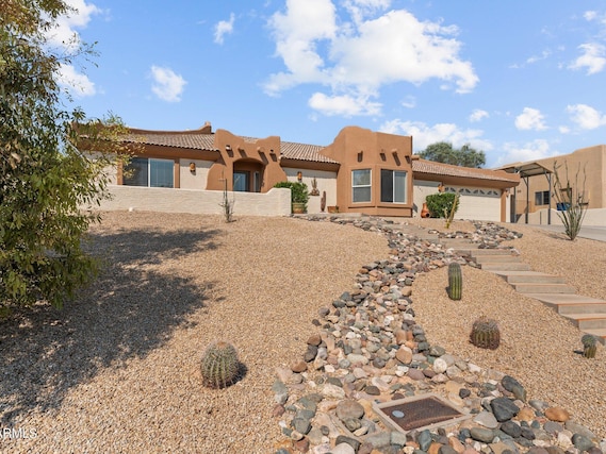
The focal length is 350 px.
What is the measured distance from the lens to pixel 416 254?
405 inches

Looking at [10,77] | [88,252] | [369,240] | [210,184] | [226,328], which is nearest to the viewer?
[10,77]

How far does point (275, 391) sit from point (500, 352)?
12.5ft

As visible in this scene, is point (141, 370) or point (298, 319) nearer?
point (141, 370)

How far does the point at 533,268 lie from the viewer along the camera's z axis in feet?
33.8

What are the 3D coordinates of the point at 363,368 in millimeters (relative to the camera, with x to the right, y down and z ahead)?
(905, 2117, 5275)

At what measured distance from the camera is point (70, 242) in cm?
521

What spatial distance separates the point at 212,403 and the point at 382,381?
2337mm

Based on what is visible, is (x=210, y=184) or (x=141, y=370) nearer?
(x=141, y=370)

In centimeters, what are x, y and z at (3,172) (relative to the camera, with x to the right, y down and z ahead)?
(-382, -69, 448)

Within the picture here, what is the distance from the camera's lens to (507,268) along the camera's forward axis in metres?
9.97

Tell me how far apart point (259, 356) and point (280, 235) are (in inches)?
244

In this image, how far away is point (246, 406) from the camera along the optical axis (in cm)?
431

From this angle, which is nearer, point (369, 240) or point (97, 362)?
point (97, 362)

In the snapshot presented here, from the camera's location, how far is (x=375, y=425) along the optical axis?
414 centimetres

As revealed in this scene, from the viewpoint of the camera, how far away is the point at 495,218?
25.5 metres

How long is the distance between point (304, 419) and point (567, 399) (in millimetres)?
3616

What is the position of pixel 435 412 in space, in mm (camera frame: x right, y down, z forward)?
(1639, 2302, 4388)

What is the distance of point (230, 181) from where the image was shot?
1803cm

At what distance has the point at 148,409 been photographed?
4.06m

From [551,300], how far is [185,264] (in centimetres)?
837

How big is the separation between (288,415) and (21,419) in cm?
289

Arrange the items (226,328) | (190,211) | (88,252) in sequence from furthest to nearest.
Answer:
(190,211) > (88,252) > (226,328)
